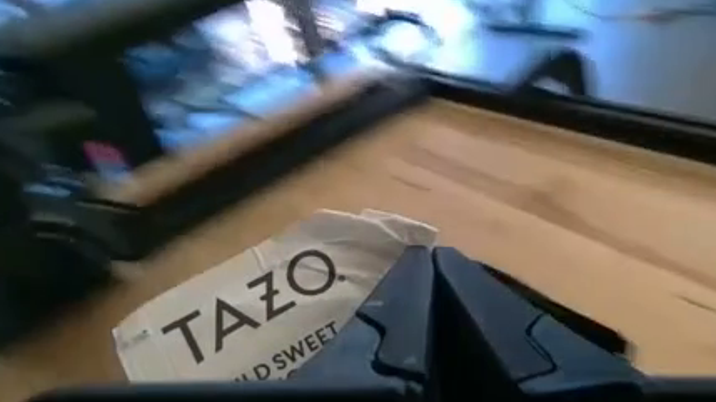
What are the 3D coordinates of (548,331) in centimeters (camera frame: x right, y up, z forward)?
(2.5, -1.7, 7.0)

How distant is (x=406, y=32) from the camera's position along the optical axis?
3.779 m

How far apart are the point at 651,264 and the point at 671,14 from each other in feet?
10.495

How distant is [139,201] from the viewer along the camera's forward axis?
49.3cm

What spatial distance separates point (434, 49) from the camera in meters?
3.485

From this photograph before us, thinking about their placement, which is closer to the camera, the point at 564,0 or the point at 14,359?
the point at 14,359

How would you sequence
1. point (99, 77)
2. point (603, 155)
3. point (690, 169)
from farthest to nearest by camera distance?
point (99, 77) > point (603, 155) > point (690, 169)

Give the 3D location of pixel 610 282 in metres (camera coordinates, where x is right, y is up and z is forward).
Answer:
(0.128, -0.041, 0.269)

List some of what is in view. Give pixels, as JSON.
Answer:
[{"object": "white sachet", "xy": [261, 304]}]

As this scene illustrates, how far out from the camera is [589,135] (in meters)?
0.387

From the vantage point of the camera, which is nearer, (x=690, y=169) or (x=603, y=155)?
(x=690, y=169)

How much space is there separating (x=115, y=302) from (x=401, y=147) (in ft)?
0.812

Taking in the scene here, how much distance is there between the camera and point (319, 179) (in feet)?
1.497

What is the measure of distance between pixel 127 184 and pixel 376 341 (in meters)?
0.557

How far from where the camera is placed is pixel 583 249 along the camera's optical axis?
0.294 m

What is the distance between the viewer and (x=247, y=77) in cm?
318.9

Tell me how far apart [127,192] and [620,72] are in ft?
8.071

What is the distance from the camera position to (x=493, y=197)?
1.183ft
